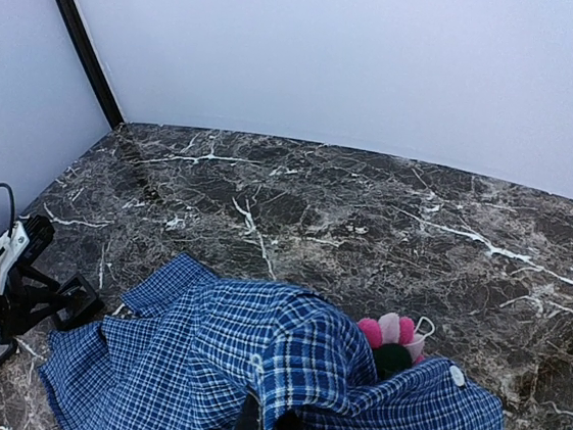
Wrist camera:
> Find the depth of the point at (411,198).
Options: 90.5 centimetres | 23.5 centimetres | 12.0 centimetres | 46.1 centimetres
46.1 centimetres
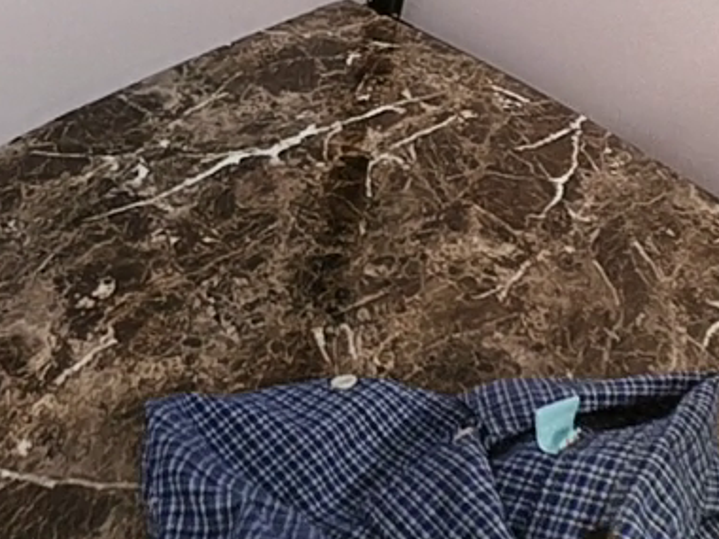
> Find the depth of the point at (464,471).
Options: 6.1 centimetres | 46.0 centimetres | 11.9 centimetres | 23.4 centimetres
23.4 centimetres
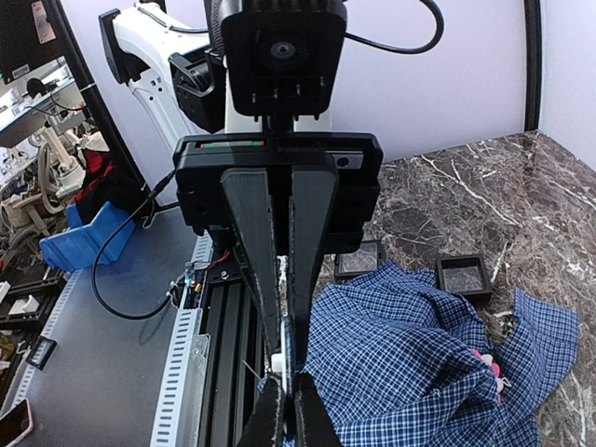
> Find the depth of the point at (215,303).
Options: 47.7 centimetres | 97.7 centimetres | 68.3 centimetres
47.7 centimetres
